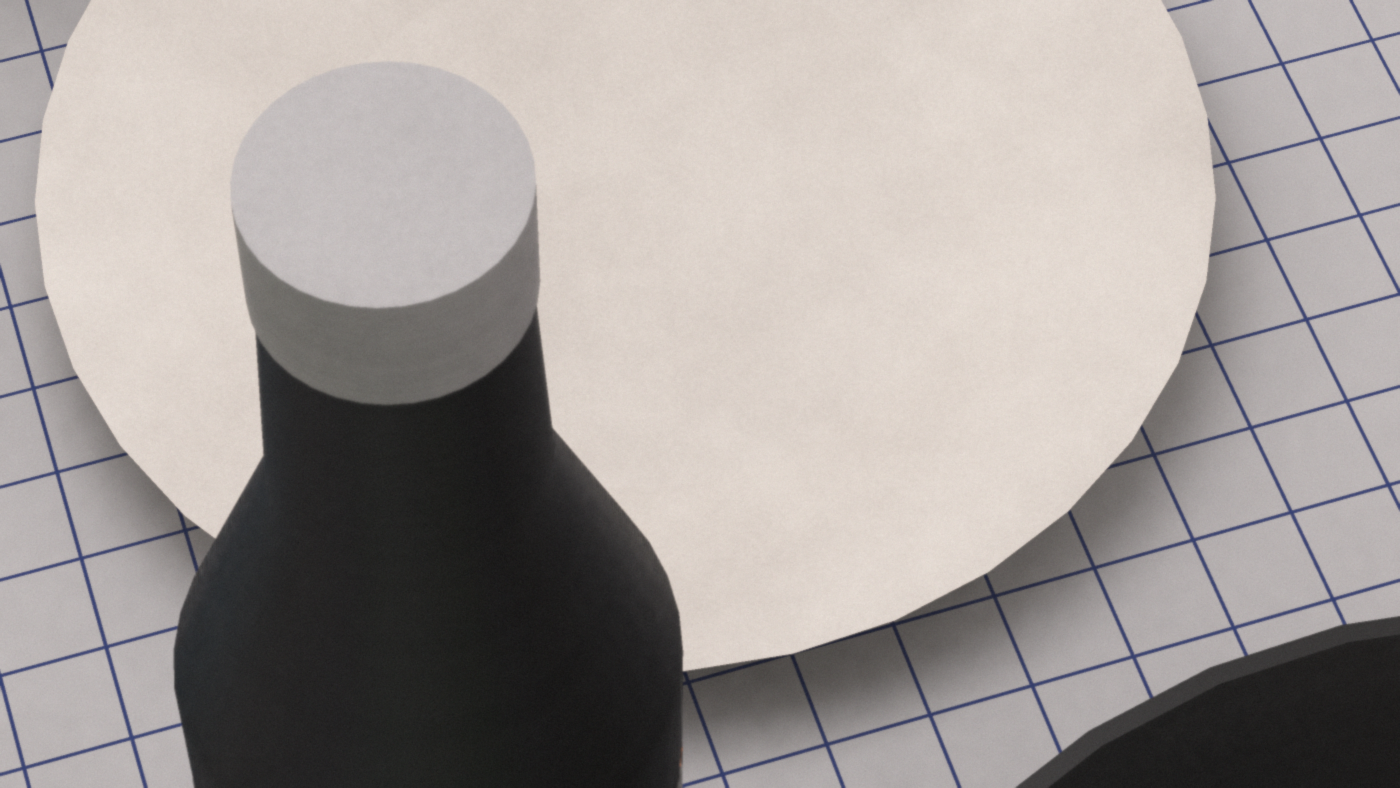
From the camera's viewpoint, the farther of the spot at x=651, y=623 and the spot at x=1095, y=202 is the spot at x=1095, y=202.
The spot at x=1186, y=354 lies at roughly 0.657 m from the camera.
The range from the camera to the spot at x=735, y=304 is 0.657 m.
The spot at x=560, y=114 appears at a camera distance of 0.678 m.
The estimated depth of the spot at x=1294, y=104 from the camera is 0.686 m.
